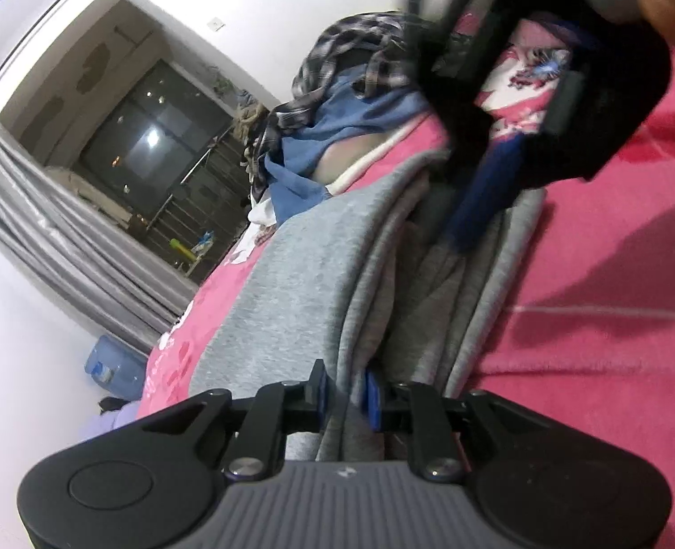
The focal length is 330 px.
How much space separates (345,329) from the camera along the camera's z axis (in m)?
0.137

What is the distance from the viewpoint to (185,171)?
309.5 centimetres

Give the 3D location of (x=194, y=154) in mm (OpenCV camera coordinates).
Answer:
(-1505, -1271, 3081)

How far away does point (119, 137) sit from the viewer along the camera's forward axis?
282.0 centimetres

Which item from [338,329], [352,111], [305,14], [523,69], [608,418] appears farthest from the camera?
[305,14]

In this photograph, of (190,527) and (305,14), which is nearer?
(190,527)

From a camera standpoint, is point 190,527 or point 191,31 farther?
point 191,31

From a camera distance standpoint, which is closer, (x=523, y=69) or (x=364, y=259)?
(x=364, y=259)

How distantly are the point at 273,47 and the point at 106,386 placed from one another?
6.969 ft

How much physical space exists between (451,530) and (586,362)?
10.9cm

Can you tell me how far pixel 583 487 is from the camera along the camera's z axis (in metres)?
0.039

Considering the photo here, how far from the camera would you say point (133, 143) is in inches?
113.52

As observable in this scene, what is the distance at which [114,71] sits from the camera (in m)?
2.409

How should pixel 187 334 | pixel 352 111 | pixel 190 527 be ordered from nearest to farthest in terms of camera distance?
pixel 190 527 < pixel 352 111 < pixel 187 334

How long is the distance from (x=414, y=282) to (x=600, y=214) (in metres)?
0.116

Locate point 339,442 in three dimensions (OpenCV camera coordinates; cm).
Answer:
(0.0, 6.6, 11.9)

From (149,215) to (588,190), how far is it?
3683 millimetres

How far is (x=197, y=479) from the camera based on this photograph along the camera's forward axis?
0.165 feet

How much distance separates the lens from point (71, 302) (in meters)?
1.637

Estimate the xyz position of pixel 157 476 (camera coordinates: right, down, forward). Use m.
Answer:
(-0.036, 0.039, 0.049)

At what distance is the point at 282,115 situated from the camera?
1.897ft

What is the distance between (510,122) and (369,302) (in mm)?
258

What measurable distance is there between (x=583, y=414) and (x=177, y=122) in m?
3.796
